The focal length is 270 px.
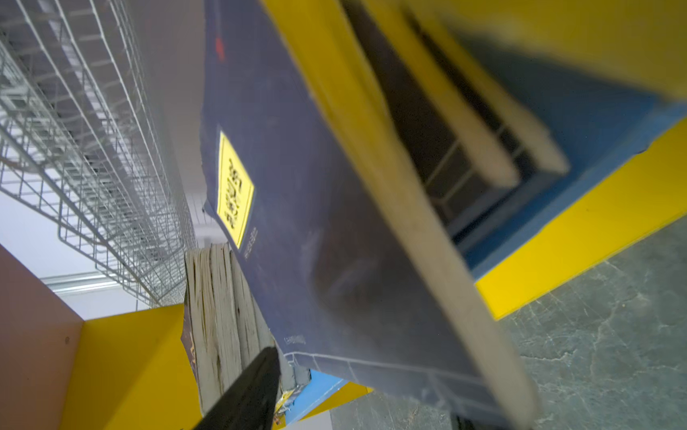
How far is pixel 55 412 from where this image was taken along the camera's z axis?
0.342 meters

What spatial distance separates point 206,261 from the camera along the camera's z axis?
0.948 feet

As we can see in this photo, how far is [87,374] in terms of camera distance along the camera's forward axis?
37.8cm

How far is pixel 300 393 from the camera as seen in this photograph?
28.9cm

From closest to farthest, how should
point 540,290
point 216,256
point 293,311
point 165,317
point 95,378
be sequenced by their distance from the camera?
point 293,311 < point 540,290 < point 216,256 < point 95,378 < point 165,317

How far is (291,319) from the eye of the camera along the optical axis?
13.9 cm

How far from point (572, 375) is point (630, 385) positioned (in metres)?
0.031

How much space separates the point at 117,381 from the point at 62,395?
0.164 ft

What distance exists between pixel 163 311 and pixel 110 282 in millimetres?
387

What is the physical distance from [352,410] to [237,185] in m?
0.575

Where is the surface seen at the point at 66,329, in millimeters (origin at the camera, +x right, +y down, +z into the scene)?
(-346, 134, 369)

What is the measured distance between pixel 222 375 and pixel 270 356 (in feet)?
0.604

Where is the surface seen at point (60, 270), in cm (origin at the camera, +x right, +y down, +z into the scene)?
(-62.5, 11.3, 64.7)

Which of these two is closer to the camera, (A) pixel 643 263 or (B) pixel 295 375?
(A) pixel 643 263

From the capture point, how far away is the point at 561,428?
0.186m

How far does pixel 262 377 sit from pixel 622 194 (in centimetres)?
19.1

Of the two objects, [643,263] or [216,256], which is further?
[216,256]

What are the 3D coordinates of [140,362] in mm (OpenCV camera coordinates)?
(-279, 190, 400)

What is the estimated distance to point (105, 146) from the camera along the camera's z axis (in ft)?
1.183

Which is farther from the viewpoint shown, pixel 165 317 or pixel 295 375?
pixel 165 317

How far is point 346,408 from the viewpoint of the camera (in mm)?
580

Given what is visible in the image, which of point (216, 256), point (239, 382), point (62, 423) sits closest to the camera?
point (239, 382)

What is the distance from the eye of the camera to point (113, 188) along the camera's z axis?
415 mm
